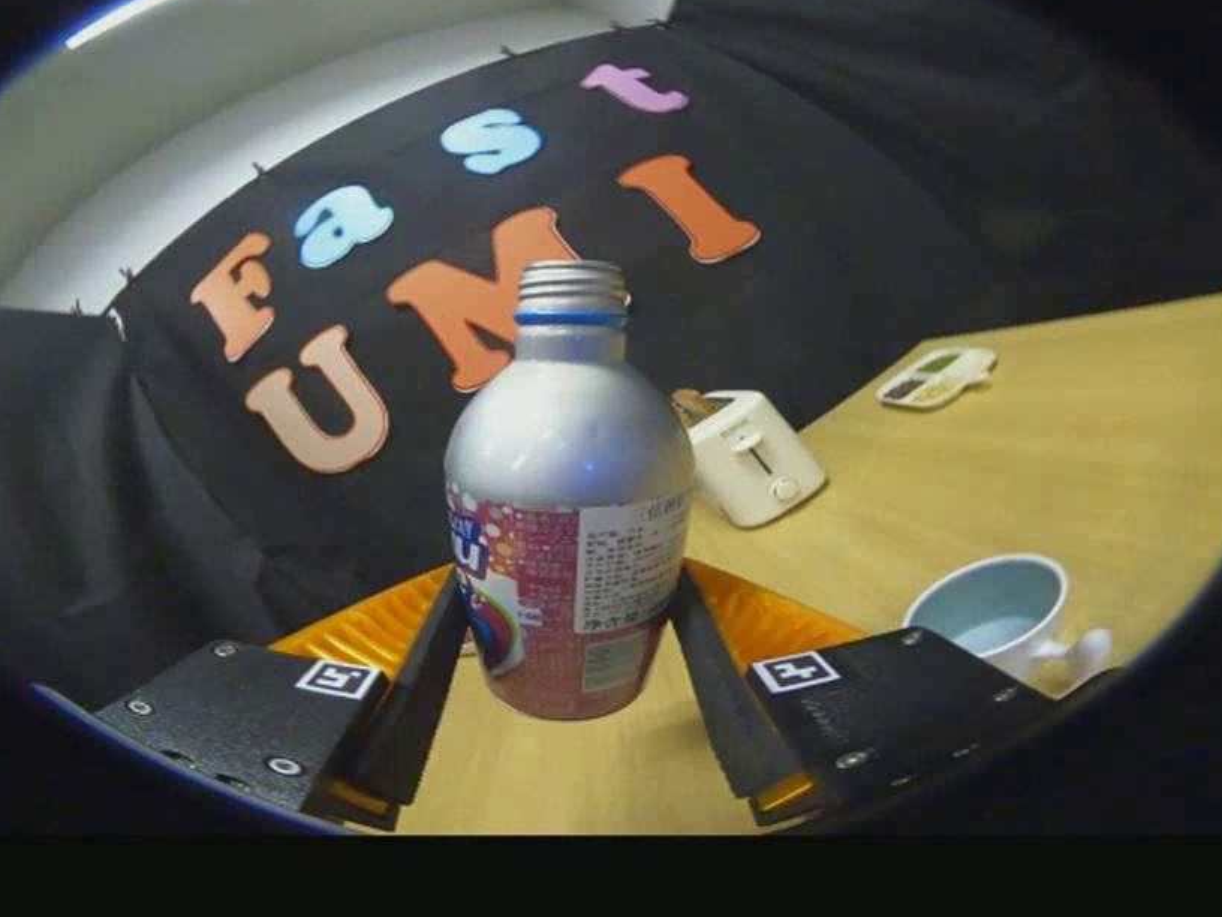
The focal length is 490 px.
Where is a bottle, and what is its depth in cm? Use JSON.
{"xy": [568, 454], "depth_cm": 10.3}
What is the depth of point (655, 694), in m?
0.342
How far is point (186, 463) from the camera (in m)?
1.045
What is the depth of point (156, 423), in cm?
104.0
